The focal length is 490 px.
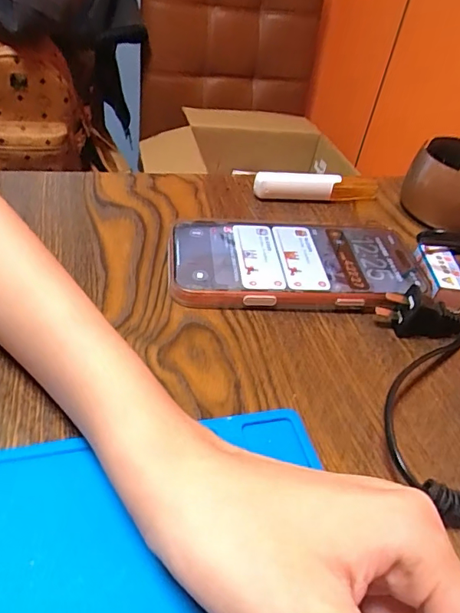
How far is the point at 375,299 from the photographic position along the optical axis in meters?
0.29

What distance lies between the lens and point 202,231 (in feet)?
1.08

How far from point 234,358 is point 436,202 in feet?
0.76

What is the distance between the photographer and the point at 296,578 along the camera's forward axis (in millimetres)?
129

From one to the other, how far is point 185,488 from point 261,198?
0.936ft

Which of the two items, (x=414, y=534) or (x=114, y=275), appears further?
(x=114, y=275)

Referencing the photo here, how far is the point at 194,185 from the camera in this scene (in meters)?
0.40

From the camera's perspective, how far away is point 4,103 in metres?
0.83

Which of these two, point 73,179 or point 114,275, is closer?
point 114,275

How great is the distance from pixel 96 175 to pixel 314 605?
35.1 cm

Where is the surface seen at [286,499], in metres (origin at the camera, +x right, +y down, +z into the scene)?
(0.017, 0.058, 0.146)

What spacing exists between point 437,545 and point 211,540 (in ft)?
0.21

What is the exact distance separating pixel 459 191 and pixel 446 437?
8.24 inches

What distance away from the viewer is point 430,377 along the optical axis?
0.889 ft

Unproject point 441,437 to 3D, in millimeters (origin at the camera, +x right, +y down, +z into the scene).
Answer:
(104, 65, 240)

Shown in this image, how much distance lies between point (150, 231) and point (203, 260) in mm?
63

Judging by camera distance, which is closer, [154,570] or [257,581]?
[257,581]

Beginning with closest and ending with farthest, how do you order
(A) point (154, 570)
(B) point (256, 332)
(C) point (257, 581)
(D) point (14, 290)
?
(C) point (257, 581)
(A) point (154, 570)
(D) point (14, 290)
(B) point (256, 332)

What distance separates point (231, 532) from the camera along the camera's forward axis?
0.459 feet

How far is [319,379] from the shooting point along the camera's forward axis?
0.851 feet

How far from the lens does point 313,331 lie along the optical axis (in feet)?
0.94

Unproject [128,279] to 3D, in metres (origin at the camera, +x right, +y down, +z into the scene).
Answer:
(-0.061, -0.016, 0.294)

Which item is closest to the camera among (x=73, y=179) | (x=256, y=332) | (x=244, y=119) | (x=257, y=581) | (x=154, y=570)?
(x=257, y=581)
